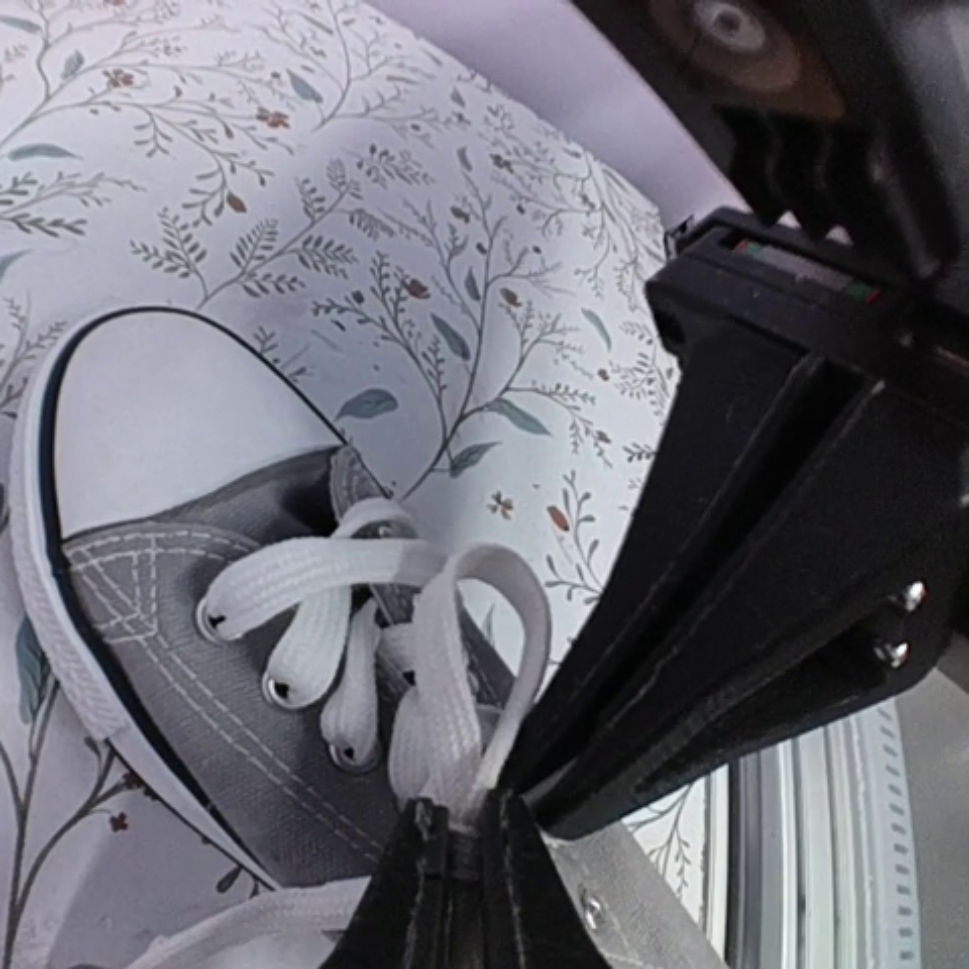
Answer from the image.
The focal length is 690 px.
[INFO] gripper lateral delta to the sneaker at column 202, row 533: 46 mm to the left.
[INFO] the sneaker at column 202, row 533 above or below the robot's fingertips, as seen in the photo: Above.
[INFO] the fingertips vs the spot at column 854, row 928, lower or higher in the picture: Higher.
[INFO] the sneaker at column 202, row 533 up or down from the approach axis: Up.
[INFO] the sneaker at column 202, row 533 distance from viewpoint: 113 mm.
